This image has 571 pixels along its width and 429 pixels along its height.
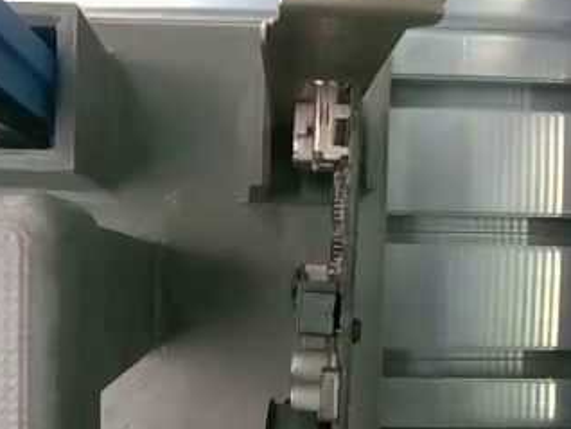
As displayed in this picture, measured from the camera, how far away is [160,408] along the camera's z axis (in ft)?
0.646

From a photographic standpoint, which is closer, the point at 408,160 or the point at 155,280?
the point at 155,280

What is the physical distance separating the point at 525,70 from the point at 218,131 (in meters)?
0.092

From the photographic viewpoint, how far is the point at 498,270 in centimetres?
21.0

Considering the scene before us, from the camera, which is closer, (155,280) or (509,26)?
(155,280)

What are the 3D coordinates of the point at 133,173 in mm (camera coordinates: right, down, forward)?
(-43, -11, 201)

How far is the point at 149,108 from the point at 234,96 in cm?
2.4

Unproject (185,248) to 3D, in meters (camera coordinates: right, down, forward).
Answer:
(-0.028, 0.010, 0.200)

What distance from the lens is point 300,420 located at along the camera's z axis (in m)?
0.131

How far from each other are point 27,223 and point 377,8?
0.047 m

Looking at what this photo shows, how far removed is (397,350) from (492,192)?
0.054m

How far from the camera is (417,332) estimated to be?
207 millimetres

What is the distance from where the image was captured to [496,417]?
206mm

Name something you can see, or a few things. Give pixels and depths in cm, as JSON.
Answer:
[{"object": "gpu", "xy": [347, 379], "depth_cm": 12.5}]

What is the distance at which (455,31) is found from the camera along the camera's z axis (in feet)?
0.704

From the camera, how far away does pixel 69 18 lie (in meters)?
0.164

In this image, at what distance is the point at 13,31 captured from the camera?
14.2 centimetres
